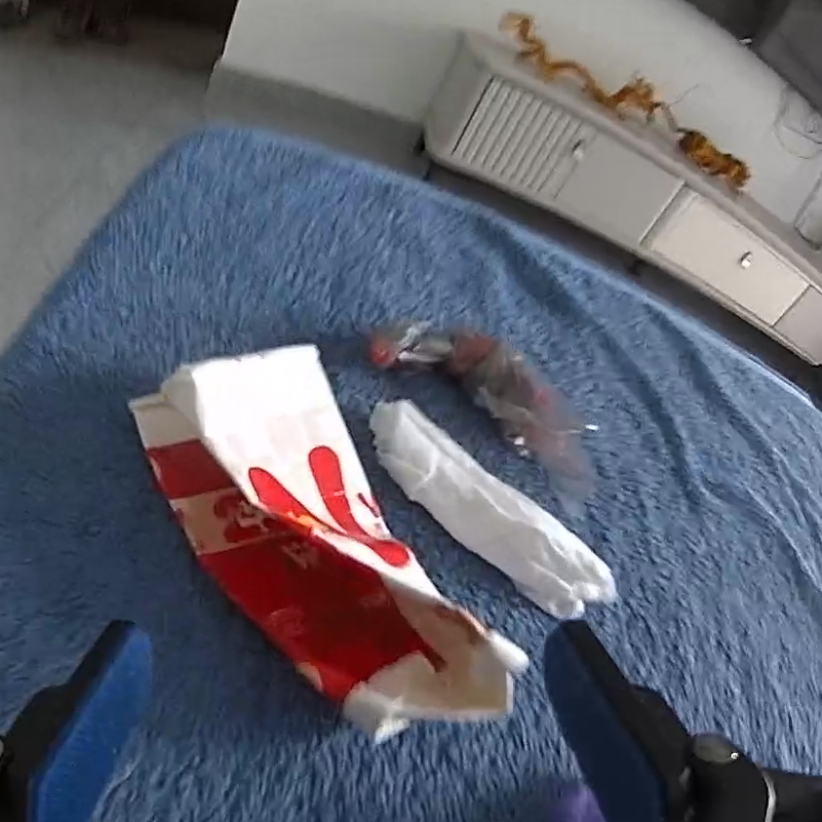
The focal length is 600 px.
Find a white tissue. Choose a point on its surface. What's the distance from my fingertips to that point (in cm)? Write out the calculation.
Where the fingertips would meet: at (346, 620), depth ≈ 13.1 cm
White tissue: at (511, 531), depth ≈ 20.5 cm
Ahead = object depth − fingertip depth = 20.5 − 13.1 = 7.4 cm
Right of the fingertips ≈ 5.8 cm
Down from the fingertips ≈ -1.1 cm
Total distance = √(ahead² + right² + down²) = √(7.4² + 5.8² + (-1.1)²) = 9.5 cm
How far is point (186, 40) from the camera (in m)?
1.63
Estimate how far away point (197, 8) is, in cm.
161.9
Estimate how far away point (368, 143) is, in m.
1.46
